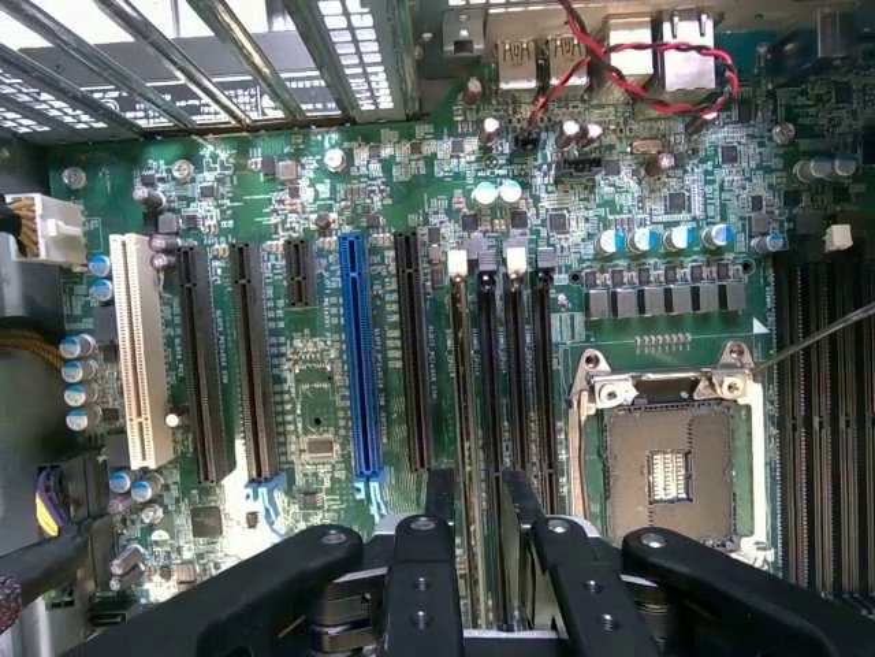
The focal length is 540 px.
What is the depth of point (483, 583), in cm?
21.2
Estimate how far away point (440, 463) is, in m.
0.212
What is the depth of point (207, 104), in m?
0.205
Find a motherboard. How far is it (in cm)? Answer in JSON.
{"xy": [338, 314], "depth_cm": 21.0}
